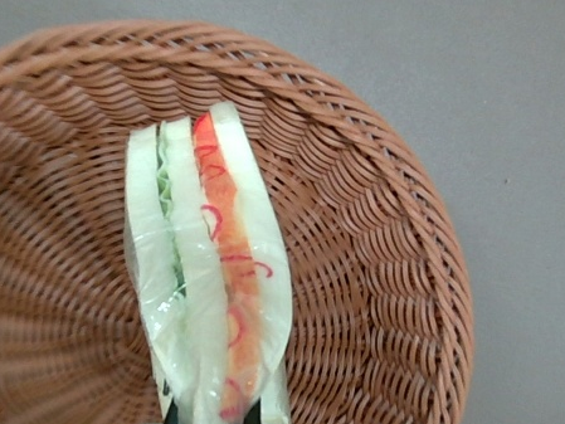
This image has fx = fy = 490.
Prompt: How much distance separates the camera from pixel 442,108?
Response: 10.6 inches.

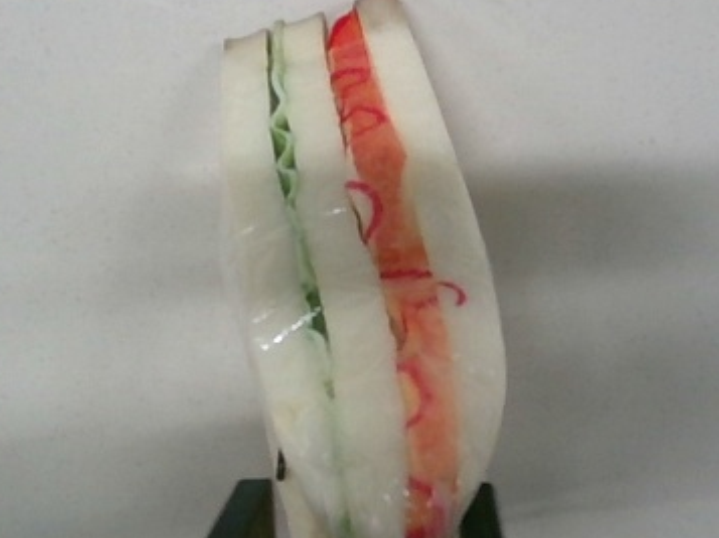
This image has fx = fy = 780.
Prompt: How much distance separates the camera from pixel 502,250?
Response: 8.5 inches.

